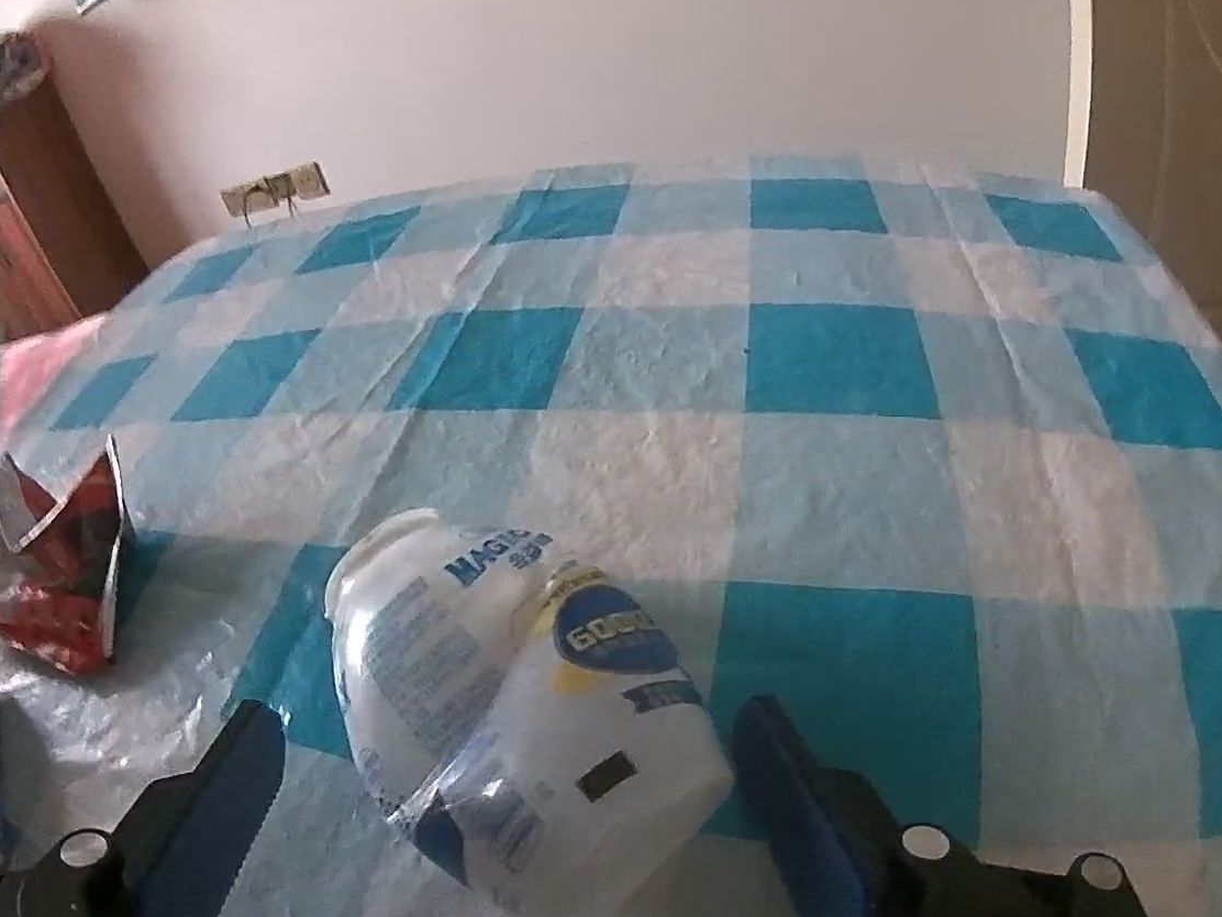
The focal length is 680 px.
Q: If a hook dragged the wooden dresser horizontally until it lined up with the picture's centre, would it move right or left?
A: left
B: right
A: B
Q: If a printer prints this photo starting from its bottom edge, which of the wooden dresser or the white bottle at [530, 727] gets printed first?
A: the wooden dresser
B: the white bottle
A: B
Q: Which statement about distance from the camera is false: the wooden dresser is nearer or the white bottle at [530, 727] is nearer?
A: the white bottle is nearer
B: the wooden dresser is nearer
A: B
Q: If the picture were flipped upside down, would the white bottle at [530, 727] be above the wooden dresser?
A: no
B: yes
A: B
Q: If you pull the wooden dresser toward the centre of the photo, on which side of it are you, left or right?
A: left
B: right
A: B
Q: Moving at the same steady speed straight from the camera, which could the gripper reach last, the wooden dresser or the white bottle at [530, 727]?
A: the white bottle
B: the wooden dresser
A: B
